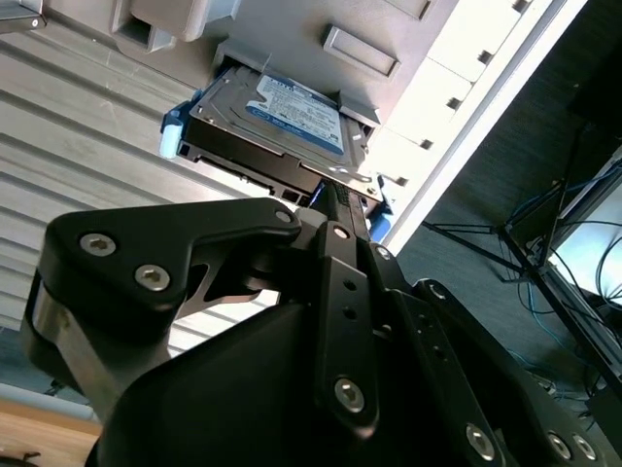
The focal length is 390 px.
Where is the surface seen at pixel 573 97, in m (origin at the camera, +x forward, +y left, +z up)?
(1.083, -0.751, 0.380)

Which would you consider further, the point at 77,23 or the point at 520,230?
the point at 520,230

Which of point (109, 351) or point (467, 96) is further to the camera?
point (467, 96)

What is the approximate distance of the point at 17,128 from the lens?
1.080ft

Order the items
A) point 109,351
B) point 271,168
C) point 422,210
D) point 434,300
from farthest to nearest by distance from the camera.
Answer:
point 422,210 > point 271,168 > point 434,300 > point 109,351

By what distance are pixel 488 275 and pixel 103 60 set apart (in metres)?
1.448

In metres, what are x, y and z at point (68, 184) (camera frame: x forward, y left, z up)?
(0.357, 0.226, 0.044)

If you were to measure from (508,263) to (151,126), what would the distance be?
998mm

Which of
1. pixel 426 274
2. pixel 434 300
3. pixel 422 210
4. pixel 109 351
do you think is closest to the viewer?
pixel 109 351

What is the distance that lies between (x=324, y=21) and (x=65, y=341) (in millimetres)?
270

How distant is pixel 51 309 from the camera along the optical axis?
2.93 inches

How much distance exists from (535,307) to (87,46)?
169.4 cm

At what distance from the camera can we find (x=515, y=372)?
91 millimetres

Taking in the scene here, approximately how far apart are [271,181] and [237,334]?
0.392 ft

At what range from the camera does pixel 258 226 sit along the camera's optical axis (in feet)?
0.338

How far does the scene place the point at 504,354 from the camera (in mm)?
97

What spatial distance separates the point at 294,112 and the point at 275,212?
134 millimetres

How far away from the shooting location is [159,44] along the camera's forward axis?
0.262 metres

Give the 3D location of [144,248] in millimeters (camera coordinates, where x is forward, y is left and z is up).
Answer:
(78, 34, -4)

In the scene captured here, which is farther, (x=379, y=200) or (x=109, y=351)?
(x=379, y=200)

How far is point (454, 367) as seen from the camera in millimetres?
80

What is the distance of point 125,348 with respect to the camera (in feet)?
0.230

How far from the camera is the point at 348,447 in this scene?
6.0 cm
